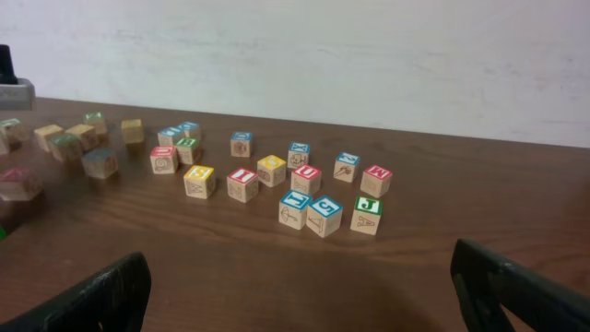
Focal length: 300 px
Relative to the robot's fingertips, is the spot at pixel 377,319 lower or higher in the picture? lower
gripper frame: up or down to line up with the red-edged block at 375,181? down
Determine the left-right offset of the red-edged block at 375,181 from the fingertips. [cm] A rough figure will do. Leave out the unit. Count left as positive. -11
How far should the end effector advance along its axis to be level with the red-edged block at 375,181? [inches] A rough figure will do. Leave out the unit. 11
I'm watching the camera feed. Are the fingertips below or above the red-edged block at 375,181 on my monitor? below
